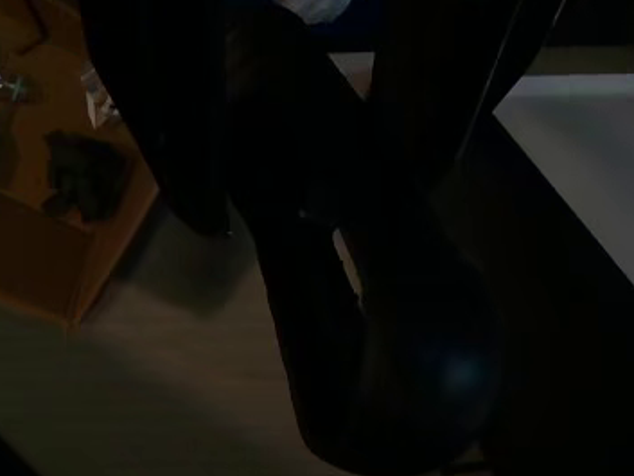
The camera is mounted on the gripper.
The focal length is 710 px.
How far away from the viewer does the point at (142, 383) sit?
Around 0.880 meters.

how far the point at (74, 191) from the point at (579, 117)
Around 0.460 meters.

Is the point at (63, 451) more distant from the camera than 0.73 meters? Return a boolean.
True

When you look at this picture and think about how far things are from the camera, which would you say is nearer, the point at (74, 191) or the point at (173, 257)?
The point at (74, 191).

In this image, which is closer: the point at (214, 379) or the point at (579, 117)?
The point at (579, 117).

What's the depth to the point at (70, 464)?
Around 0.936 meters.

